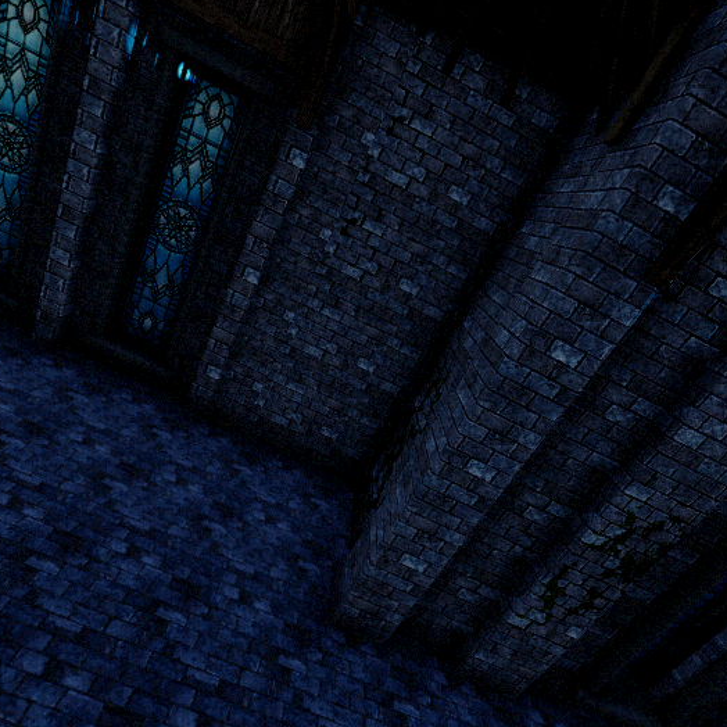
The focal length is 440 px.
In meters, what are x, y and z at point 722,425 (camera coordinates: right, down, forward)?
(3.55, 0.63, 4.65)

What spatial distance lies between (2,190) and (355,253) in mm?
6264

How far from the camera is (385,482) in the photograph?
7217 mm

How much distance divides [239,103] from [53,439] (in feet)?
19.1

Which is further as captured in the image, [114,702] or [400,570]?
[400,570]

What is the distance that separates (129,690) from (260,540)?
2.55 metres

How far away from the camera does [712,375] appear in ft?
15.2

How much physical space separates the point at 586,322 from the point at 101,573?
5.79m

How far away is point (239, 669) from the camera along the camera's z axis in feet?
15.2

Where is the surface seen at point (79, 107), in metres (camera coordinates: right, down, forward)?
(-4.28, -3.84, 6.58)

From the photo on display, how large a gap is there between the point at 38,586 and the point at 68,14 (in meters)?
7.75

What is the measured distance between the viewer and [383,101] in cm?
662

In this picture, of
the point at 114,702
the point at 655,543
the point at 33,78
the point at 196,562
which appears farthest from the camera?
the point at 33,78

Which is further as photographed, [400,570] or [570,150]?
[570,150]

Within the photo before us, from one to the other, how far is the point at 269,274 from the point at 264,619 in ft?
16.9

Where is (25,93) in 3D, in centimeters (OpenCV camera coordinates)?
(-543, -432, 696)

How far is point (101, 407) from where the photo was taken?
721cm

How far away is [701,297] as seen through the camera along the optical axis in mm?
4522

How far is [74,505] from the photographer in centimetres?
535

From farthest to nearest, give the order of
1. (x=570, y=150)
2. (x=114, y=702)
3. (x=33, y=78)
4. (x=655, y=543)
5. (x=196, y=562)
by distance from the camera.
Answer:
(x=33, y=78), (x=570, y=150), (x=196, y=562), (x=655, y=543), (x=114, y=702)

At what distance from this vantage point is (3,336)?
298 inches

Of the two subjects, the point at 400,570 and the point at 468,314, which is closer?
the point at 400,570

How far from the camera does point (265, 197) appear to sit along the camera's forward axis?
6990 mm
